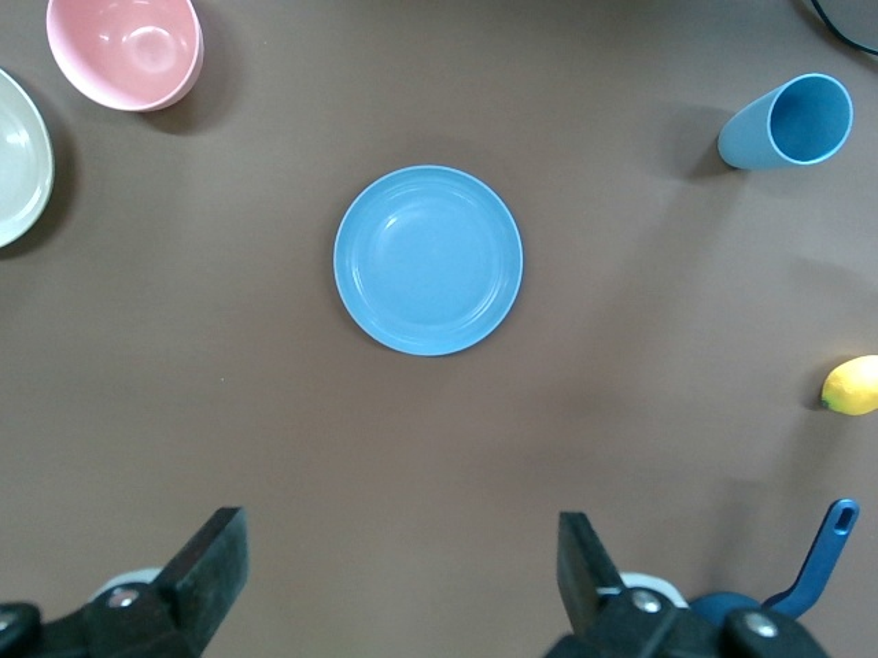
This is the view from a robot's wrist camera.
**I need the width of the blue cup near x=797, y=126. Reply in plain English.**
80 mm, roughly.

**how wide the blue plate near x=428, y=240 is? Reply in plain English.**
199 mm wide.

